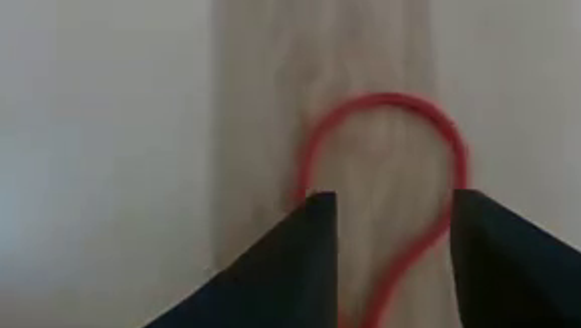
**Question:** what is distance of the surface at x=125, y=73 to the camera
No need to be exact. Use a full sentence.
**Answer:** In camera coordinates, the surface at x=125, y=73 has a depth of 0.12 m.

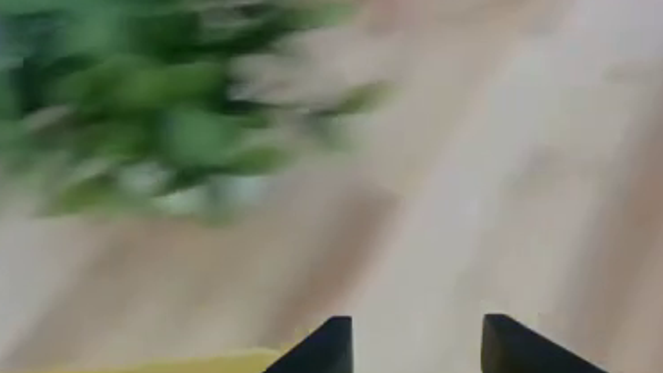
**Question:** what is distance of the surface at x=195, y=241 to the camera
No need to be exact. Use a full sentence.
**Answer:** In camera coordinates, the surface at x=195, y=241 has a depth of 0.31 m.

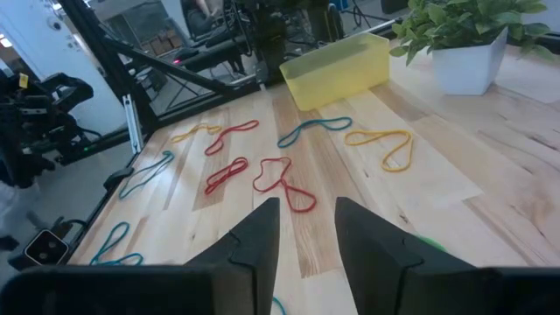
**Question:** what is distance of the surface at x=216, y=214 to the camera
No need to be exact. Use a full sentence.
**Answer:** In camera coordinates, the surface at x=216, y=214 has a depth of 0.36 m.

